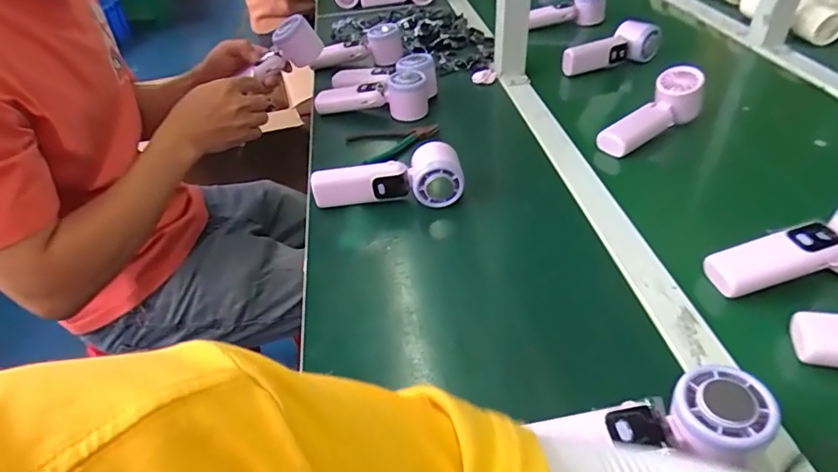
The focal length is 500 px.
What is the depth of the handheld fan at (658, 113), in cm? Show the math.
Edge pixels: (611, 156), (701, 70)
Physical span ≈ 16.2 cm
Span in pixels = sqrt((701 - 611)^2 + (156 - 70)^2) = 124 px
Distance = focal length * physical span / span in pixels = 500 * 16.2 / 124 = 65.3 cm
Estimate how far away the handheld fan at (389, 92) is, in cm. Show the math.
Edge pixels: (314, 97), (428, 97)
Physical span ≈ 16.7 cm
Span in pixels = 428 - 314 = 114 px
Distance = focal length * physical span / span in pixels = 500 * 16.7 / 114 = 73.2 cm
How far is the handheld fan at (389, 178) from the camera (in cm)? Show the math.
Edge pixels: (309, 177), (464, 176)
Physical span ≈ 17.7 cm
Span in pixels = sqrt((464 - 309)^2 + (177 - 176)^2) = 155 px
Distance = focal length * physical span / span in pixels = 500 * 17.7 / 155 = 57.1 cm
